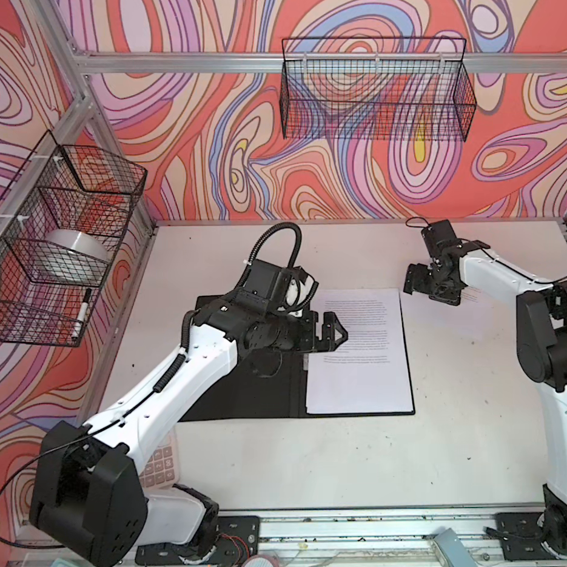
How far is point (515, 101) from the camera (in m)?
1.026
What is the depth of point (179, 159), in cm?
111.8
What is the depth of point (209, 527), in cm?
65.7
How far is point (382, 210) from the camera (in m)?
1.260
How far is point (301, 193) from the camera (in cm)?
120.7
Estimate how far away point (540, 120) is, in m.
1.061
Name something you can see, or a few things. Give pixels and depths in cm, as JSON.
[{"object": "white tape roll in basket", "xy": [80, 242], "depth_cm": 73.9}, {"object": "grey metal bar front", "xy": [451, 547], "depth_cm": 71.2}]
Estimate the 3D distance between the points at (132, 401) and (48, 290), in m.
0.426
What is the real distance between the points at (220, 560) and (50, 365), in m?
0.483
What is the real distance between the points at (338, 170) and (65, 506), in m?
0.912
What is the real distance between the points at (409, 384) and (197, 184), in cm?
74.3
